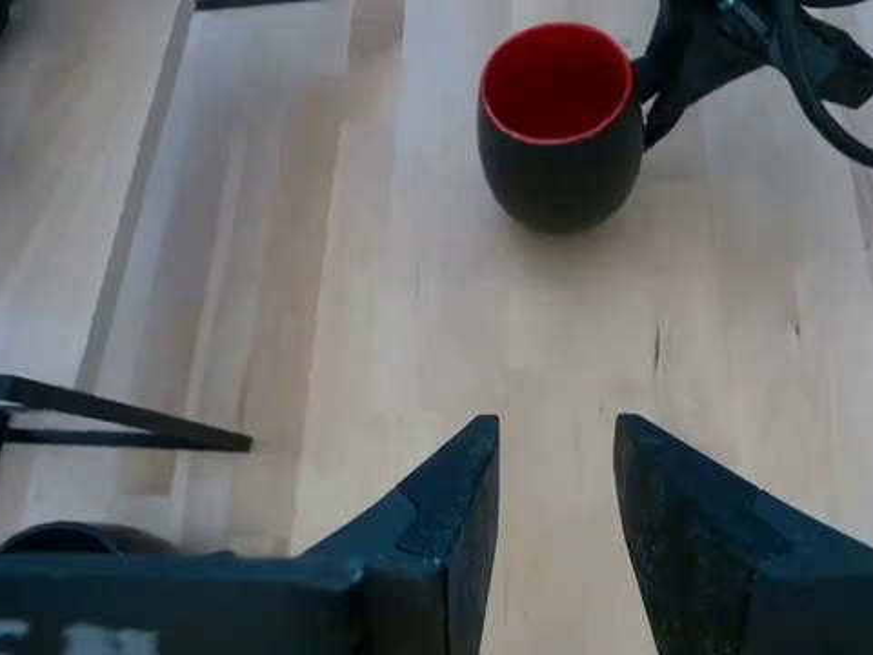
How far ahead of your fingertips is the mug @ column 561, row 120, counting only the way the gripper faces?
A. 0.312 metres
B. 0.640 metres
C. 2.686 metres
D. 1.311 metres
A
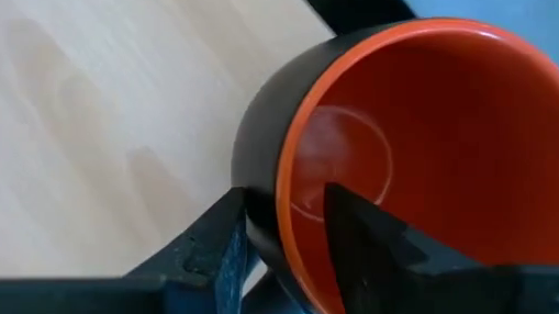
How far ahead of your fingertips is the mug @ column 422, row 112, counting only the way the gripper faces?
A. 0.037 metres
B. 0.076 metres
A
